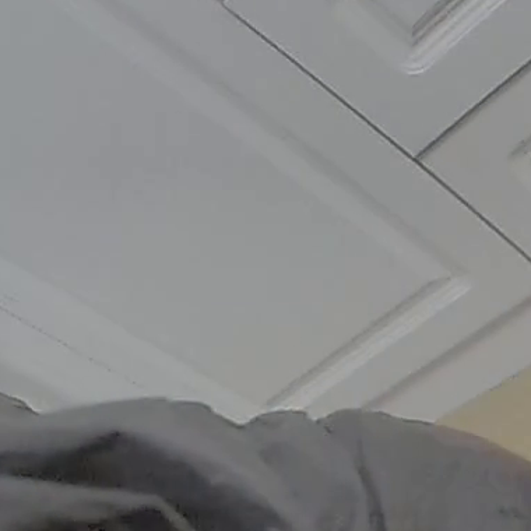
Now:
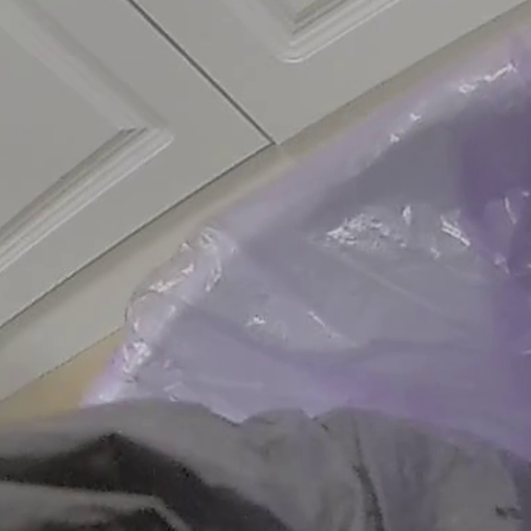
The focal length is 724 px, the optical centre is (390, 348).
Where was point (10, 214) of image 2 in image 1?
[329, 351]
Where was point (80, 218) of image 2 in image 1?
[389, 351]
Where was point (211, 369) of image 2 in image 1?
out of view
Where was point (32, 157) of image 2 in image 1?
[353, 306]
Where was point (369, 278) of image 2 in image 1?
out of view
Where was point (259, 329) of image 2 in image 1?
out of view
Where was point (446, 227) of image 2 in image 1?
out of view
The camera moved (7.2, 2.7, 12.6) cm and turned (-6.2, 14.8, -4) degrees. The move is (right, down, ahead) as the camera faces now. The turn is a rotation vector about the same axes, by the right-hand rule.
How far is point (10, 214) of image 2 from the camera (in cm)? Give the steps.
In image 1: (329, 351)
Lens distortion: too large to triangulate
Depth by eye ~ 54.4 cm
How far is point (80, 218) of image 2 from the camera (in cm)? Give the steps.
In image 1: (389, 351)
Lens distortion: too large to triangulate
Depth by eye ~ 55.4 cm
